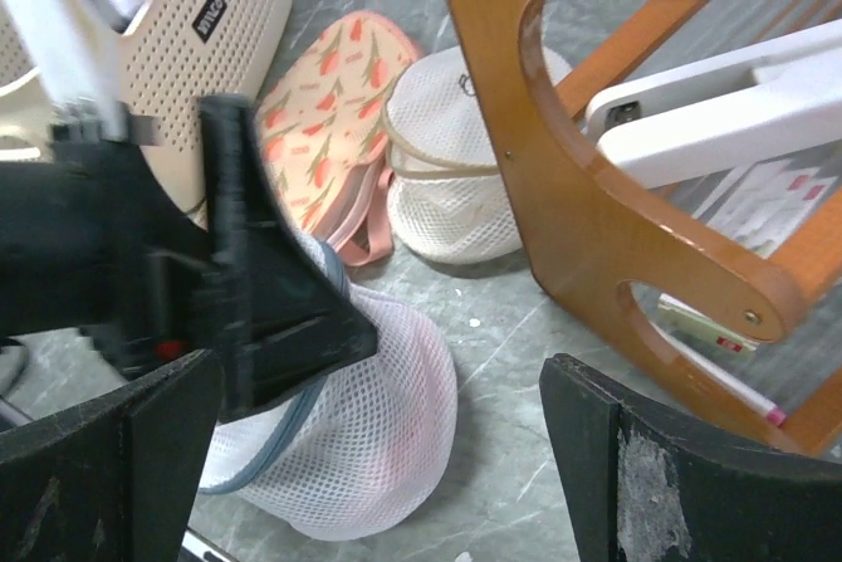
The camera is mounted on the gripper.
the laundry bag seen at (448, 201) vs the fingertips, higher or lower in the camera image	higher
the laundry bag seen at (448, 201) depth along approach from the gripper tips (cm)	22.6
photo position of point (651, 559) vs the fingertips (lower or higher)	lower
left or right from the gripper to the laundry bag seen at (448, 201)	right
